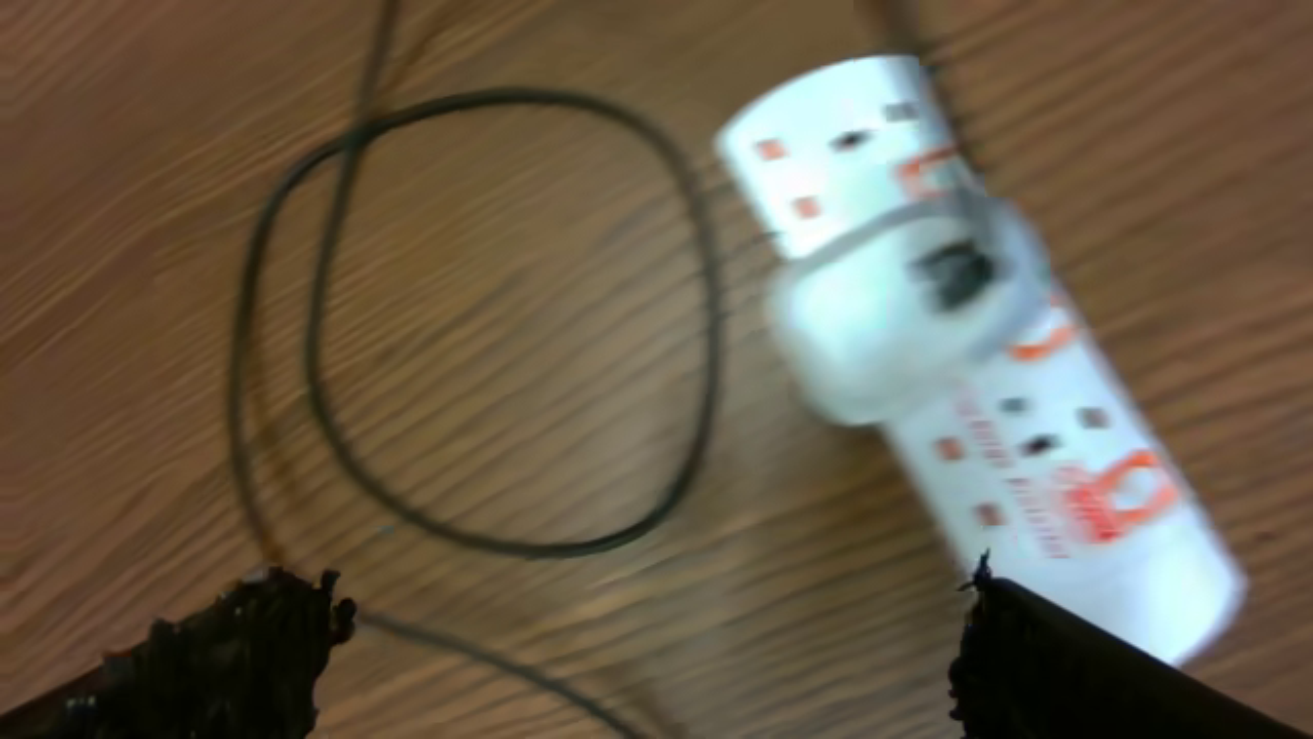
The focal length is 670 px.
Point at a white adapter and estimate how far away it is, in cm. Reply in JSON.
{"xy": [928, 327], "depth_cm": 16.9}
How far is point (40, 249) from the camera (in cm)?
30.4
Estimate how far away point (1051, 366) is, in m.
0.195
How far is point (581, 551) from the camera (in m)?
0.246
